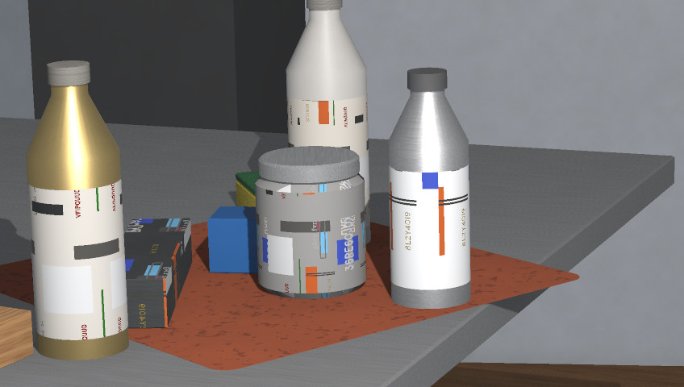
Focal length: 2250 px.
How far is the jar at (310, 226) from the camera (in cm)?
185.0
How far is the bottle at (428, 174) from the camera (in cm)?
170.6
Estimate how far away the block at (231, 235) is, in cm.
191.4
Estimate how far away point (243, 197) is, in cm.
202.0
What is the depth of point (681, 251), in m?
4.074
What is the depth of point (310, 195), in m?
1.716
